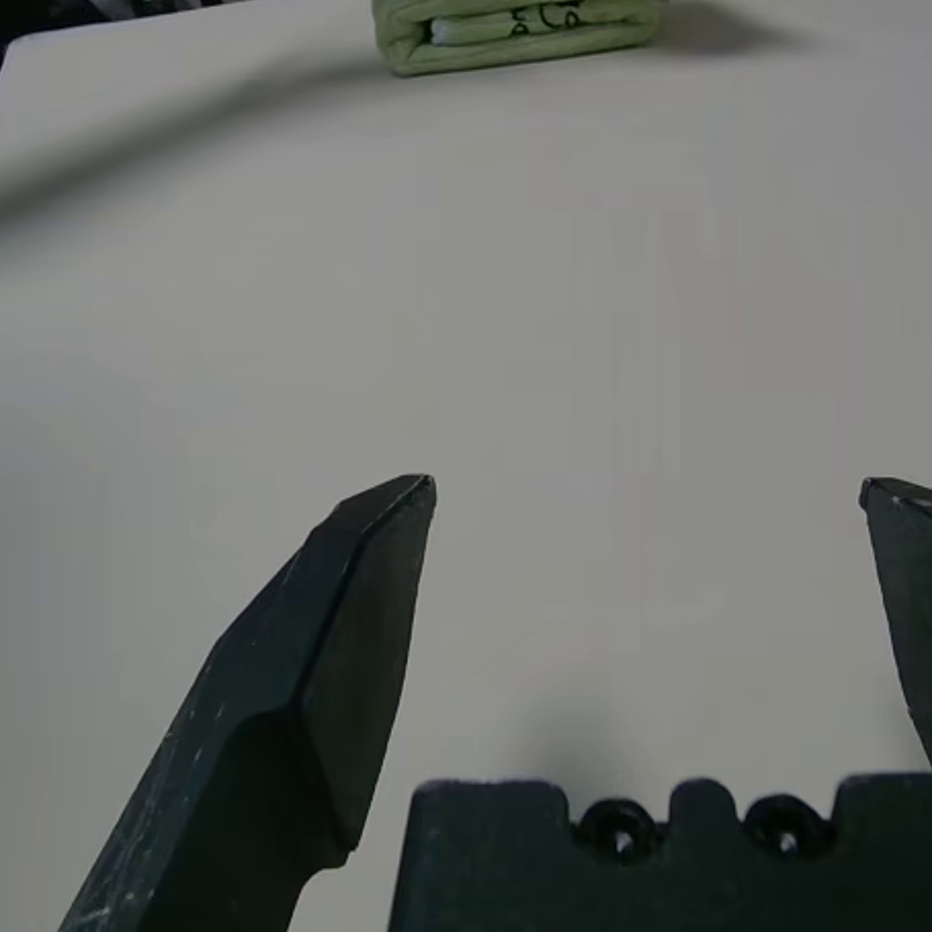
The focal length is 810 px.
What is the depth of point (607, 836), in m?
0.061
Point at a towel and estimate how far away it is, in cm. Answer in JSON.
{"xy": [455, 9], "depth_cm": 45.1}
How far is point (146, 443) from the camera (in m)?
0.231
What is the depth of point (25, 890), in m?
0.142
